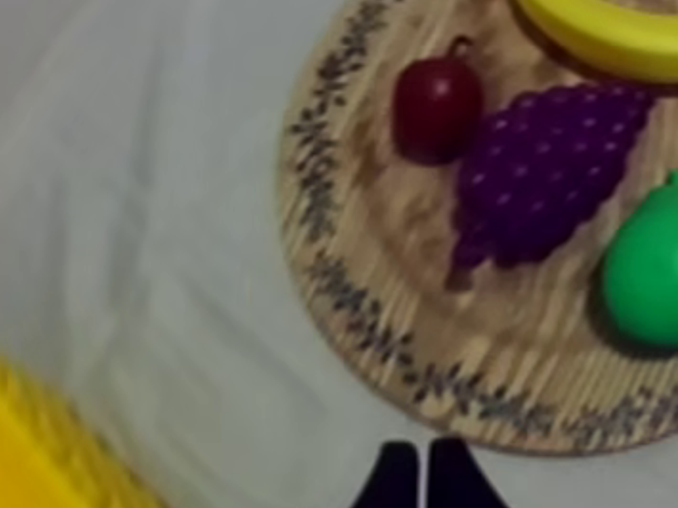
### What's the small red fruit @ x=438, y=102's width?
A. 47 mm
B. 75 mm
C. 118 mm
A. 47 mm

